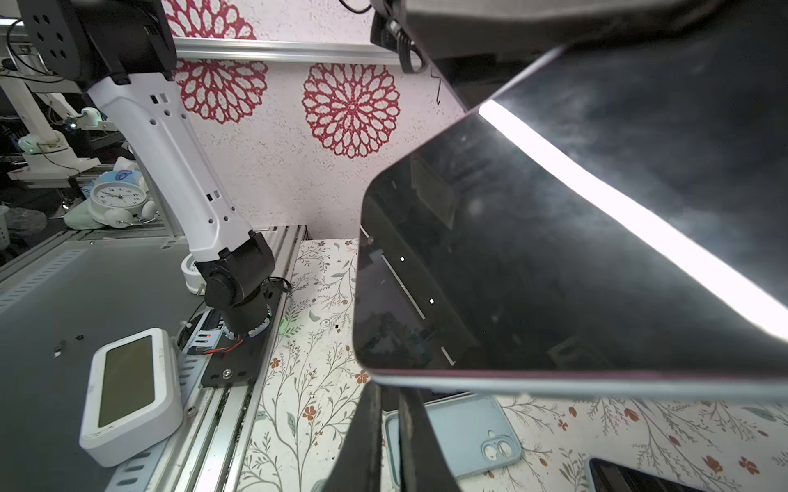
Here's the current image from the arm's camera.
Input: Distance of the phone case at (x=474, y=433) from the gripper fingertips? Tell me briefly.
Output: Roughly 30.7 cm.
